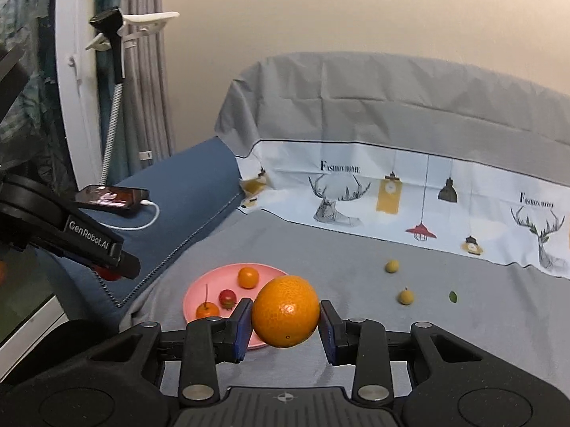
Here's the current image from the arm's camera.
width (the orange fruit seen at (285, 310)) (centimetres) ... 2.9
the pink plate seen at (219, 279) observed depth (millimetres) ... 541
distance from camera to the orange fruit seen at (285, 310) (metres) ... 0.123
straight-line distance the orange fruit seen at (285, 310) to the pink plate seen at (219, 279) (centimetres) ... 44.0
